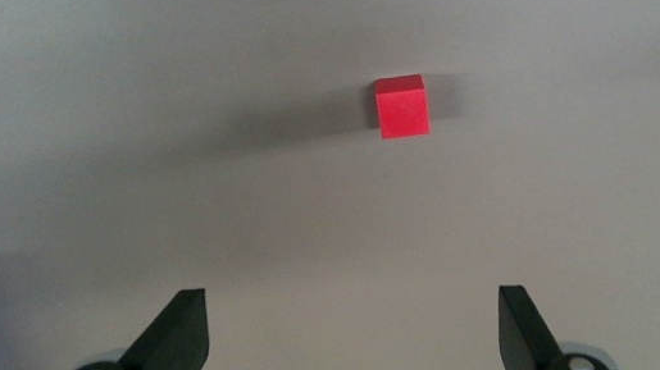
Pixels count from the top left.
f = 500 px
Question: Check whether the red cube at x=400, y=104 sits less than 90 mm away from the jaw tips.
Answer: no

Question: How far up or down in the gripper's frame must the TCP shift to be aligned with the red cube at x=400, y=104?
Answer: 46 mm up

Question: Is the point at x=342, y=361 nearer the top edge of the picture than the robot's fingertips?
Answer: no

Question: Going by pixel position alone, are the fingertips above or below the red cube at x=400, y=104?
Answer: below

